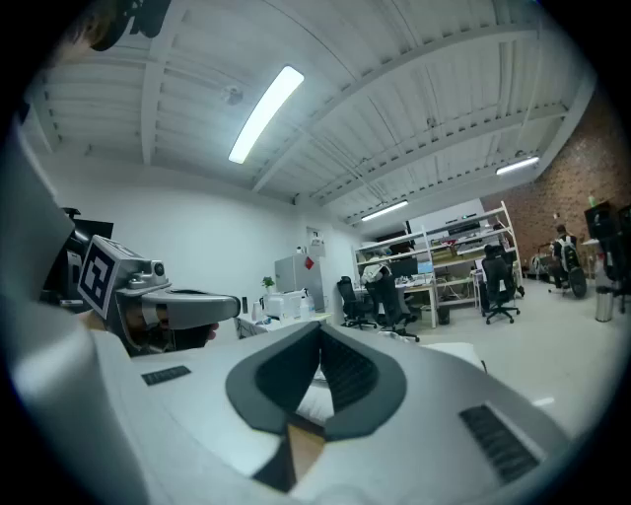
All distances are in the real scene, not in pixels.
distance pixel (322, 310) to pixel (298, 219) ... 1.7 meters
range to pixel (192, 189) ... 1.6 meters
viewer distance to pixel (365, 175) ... 2.5 meters
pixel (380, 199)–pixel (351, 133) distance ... 2.0 meters
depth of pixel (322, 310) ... 2.2 meters
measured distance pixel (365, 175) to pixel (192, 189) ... 2.8 meters
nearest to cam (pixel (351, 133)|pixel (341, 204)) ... pixel (351, 133)
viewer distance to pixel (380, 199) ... 3.3 meters
